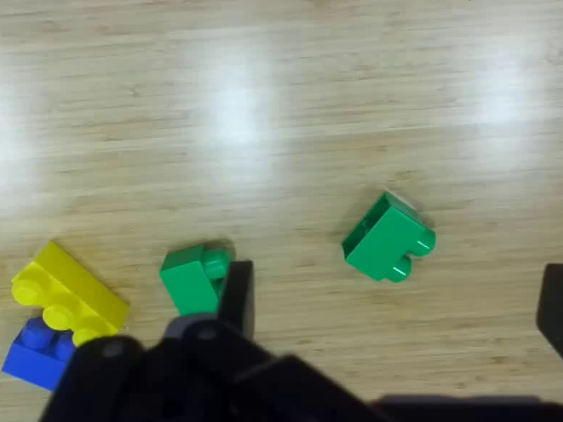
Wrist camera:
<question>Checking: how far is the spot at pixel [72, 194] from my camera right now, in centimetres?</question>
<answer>46.2 cm</answer>
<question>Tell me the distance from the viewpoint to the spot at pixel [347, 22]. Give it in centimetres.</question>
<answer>39.9 cm</answer>
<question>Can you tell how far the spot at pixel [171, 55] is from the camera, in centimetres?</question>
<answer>40.7 cm</answer>
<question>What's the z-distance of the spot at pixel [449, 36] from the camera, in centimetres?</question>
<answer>39.5 cm</answer>
